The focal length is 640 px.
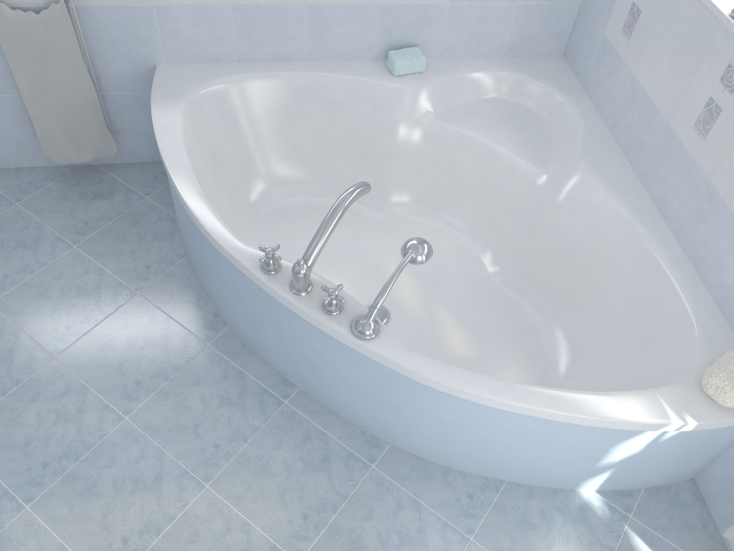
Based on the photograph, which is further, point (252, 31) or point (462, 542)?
point (252, 31)

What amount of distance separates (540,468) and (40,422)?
4.73 ft

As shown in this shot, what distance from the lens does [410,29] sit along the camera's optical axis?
2315mm

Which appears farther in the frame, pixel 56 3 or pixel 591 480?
pixel 56 3

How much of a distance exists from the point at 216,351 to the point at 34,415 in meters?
0.55

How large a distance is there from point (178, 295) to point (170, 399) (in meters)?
0.40

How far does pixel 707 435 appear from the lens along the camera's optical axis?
63.1 inches

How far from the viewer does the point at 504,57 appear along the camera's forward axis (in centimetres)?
247

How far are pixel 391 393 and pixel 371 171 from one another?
3.38 ft

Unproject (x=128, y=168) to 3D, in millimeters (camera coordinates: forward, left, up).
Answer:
(2563, 961, 429)

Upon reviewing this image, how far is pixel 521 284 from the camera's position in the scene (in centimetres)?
225

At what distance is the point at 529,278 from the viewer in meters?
2.23

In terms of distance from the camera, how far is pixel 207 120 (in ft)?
7.37

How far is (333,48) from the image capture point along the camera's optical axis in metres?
2.33

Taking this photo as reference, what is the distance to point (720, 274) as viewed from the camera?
67.7 inches

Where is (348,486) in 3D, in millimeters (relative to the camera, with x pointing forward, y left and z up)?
(1802, 52, -599)

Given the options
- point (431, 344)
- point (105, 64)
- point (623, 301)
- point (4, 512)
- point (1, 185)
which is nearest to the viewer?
point (4, 512)

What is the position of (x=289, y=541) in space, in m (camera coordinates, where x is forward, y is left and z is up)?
(1.70, 0.21, -0.71)

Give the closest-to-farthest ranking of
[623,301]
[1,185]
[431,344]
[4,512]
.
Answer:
1. [4,512]
2. [623,301]
3. [431,344]
4. [1,185]

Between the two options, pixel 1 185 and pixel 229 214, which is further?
pixel 1 185

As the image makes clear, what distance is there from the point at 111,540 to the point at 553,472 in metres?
1.20

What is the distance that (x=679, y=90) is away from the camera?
1.83 m

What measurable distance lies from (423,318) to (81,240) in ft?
4.15
